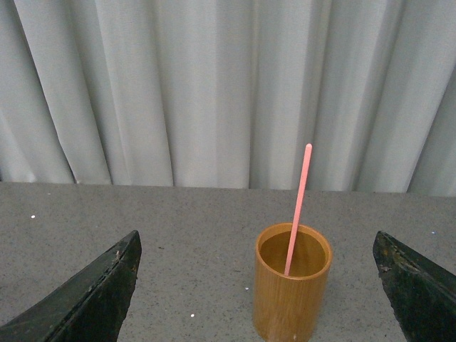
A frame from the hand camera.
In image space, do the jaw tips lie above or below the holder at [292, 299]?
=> Above.
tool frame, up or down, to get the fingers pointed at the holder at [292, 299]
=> Down.
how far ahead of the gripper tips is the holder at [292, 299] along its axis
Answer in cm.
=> Around 10.8 centimetres.
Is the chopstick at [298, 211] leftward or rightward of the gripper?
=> Right.
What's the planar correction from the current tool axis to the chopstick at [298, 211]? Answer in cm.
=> Right 6.8 centimetres; down 12.1 centimetres.
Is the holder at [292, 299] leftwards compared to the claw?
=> No.
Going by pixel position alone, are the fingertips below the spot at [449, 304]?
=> No.
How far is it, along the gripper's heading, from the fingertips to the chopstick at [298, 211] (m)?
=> Around 0.174 metres.
